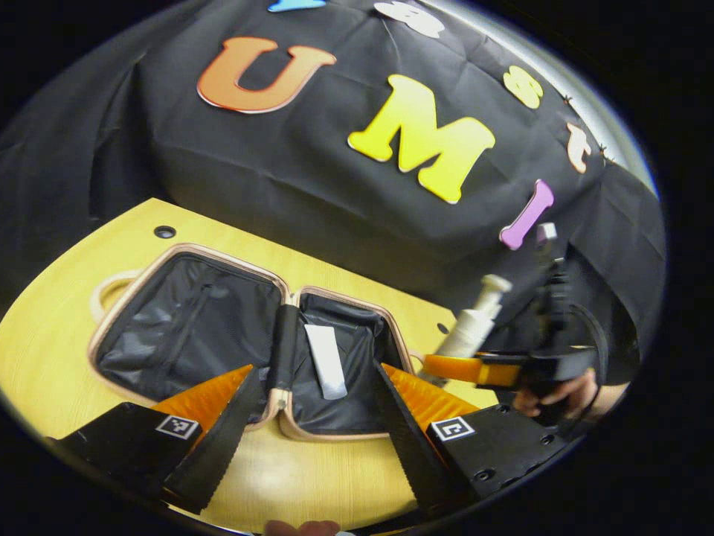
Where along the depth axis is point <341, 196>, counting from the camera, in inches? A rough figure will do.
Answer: Around 21 inches.
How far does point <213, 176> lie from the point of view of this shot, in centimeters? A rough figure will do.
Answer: Its depth is about 45 centimeters.
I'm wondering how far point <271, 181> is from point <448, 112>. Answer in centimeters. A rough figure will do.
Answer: About 50 centimeters.
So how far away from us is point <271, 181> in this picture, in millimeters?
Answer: Roughly 494 millimeters from the viewpoint.
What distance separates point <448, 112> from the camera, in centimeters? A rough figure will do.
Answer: Point <448, 112> sits about 44 centimeters away.
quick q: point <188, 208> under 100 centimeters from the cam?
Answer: Yes.
